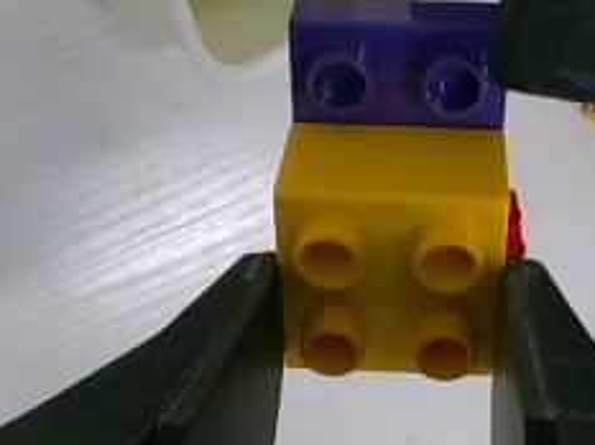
Should the purple brick near [374, 62] go down or up in the frame in order to reach the yellow lego near [391, 213]? Answer in JSON.
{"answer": "down"}

Does the yellow lego near [391, 213] measure over 0.07 meters across? Answer in JSON.
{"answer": false}

